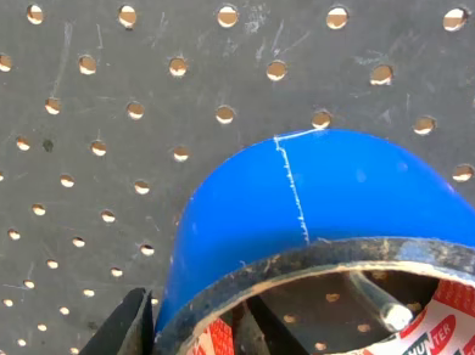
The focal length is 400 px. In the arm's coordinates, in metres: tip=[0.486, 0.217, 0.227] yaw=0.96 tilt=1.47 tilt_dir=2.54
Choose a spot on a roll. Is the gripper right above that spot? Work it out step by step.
Roll: pixel (328, 212)
Going straight down, the gripper lands at: (192, 293)
Offset right in the image ≈ 0.027 m
Offset up in the image ≈ -0.008 m, ignoring height (the point only appears above the landing spot because of the viewpoint)
Image right, in the arm's axes = (cos(yaw), sin(yaw)) = (cos(0.96), sin(0.96)) = (0.574, 0.819)
Image up, in the arm's axes = (-sin(yaw), cos(yaw)) = (-0.819, 0.574)
Move = offset right * image right + offset up * image up = 0.027 * (0.574, 0.819) + (-0.008) * (-0.819, 0.574) = (0.022, 0.018) m
Goal = tip + move = (0.486, 0.217) + (0.022, 0.018) = (0.508, 0.235) m
Length of the move = sqrt(0.022^2 + 0.018^2) = 0.028 m
Lined up (within 0.02 m)? 0.028 >= 0.02, so no
